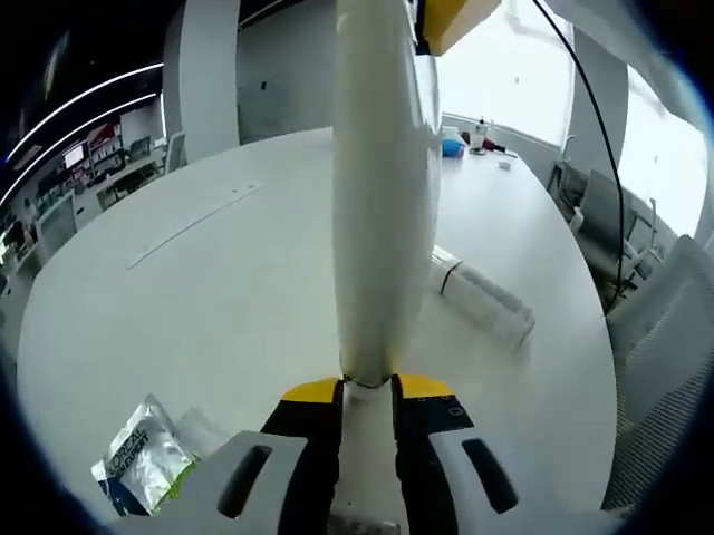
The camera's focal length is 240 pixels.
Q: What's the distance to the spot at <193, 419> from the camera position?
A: 10.1cm
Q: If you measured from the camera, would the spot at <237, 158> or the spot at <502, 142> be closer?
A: the spot at <237, 158>
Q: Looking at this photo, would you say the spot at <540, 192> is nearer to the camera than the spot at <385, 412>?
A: nope
